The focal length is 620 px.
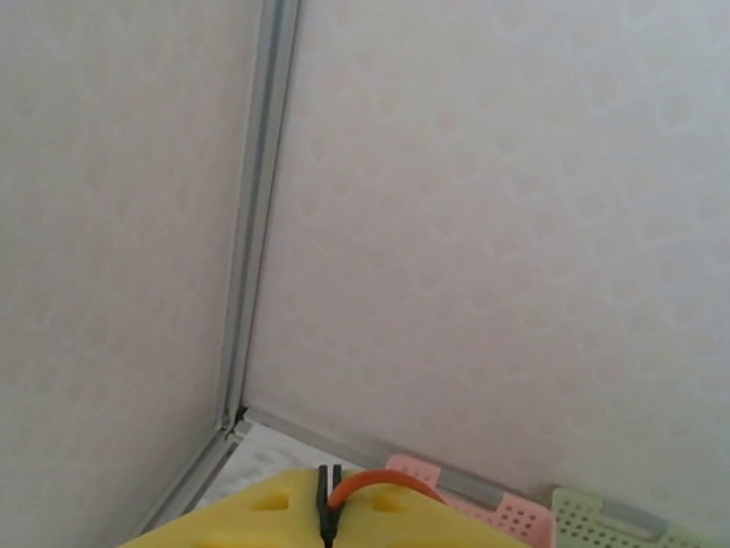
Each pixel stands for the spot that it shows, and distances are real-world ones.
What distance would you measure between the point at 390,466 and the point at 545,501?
0.220 metres

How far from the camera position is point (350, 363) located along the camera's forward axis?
32.02 inches

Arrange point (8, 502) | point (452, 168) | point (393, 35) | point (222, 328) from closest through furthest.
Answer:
1. point (8, 502)
2. point (393, 35)
3. point (452, 168)
4. point (222, 328)

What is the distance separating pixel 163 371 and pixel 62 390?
187mm

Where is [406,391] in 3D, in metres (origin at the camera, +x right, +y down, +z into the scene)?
(0.053, 0.155, 0.805)

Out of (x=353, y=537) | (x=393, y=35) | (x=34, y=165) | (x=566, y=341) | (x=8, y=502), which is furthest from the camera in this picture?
(x=566, y=341)

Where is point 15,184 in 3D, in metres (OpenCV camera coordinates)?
(-0.208, -0.053, 0.356)

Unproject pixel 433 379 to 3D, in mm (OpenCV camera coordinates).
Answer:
(85, 133, 781)

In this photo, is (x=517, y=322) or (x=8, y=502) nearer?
(x=8, y=502)

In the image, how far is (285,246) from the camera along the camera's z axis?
2.502ft

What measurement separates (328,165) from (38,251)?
359 mm

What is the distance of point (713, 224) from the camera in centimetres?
59.0

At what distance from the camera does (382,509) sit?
79 mm

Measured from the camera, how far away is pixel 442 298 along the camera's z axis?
72.2cm

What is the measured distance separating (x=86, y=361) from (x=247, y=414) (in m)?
0.417

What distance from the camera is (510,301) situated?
695 millimetres

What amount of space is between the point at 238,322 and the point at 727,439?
1.938 ft

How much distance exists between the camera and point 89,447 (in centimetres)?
55.4

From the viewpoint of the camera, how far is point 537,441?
2.534ft

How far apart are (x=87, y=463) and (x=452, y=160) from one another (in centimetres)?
46.7

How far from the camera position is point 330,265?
2.471ft

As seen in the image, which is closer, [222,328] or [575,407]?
[575,407]
